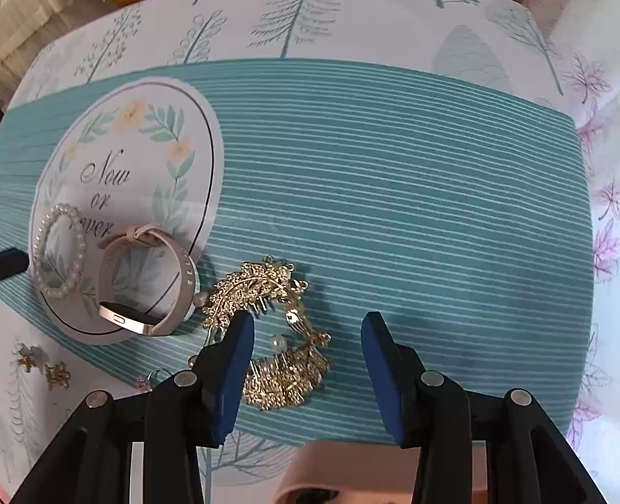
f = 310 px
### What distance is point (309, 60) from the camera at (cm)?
17.8 centimetres

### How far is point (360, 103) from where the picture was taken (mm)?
167 millimetres

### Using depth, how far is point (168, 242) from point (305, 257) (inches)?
2.8 inches

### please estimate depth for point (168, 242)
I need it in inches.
5.9 inches

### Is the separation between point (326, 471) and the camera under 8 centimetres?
no

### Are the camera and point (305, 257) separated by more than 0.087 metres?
yes

